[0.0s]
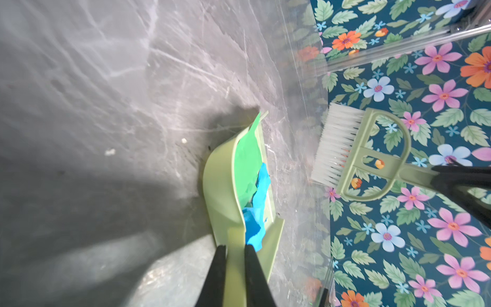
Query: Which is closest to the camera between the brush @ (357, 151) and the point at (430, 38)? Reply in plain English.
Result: The brush @ (357, 151) is in front.
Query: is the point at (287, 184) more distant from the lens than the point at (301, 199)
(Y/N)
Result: N
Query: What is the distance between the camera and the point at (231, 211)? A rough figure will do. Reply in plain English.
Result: Maybe 10 centimeters.
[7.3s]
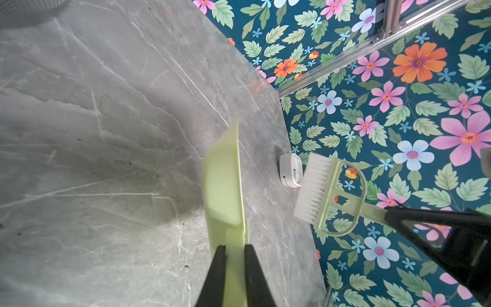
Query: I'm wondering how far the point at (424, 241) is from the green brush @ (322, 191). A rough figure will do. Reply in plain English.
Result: Around 12 centimeters.
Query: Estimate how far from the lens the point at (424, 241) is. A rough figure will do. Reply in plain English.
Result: About 21 centimeters.
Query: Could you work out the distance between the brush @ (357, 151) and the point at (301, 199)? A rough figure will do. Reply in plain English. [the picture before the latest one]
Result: That's roughly 15 centimeters.
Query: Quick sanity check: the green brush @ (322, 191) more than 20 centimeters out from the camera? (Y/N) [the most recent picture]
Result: Y
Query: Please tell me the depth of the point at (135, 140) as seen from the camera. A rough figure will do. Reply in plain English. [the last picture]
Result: About 19 centimeters from the camera.
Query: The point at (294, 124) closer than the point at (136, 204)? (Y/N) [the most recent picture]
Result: N
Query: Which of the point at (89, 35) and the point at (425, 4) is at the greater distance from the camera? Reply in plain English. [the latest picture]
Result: The point at (425, 4), I'd say.
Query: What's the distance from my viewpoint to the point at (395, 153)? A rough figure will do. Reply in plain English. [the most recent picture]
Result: 58 centimeters.
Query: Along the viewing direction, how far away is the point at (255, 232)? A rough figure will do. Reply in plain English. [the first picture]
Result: It's roughly 15 centimeters from the lens.
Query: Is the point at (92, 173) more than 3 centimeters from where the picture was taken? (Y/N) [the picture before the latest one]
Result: Y
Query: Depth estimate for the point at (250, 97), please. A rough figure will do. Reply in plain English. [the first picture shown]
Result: 18 centimeters, roughly.
